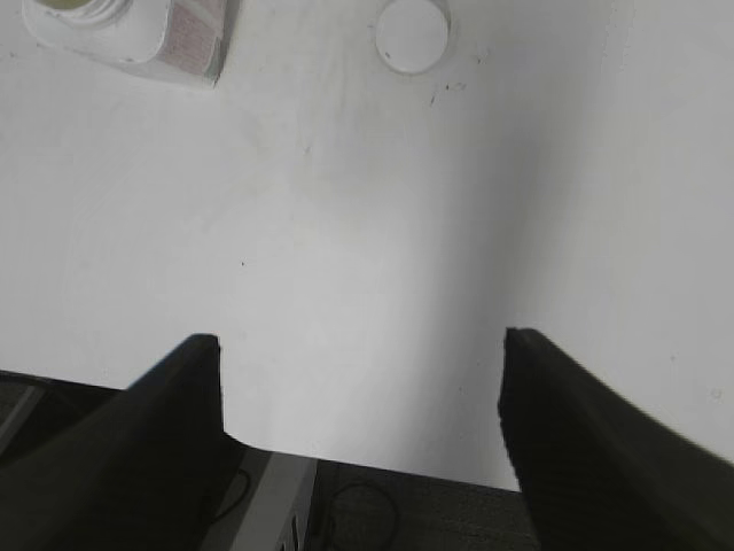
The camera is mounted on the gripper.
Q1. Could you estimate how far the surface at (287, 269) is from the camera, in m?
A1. ~0.330 m

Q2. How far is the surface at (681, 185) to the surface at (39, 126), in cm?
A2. ~36.0 cm

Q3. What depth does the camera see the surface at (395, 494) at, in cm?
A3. ~113.2 cm

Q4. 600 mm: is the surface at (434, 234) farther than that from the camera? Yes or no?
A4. no

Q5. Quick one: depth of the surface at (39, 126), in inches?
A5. ~12.6 in

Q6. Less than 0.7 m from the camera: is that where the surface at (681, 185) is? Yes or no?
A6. yes

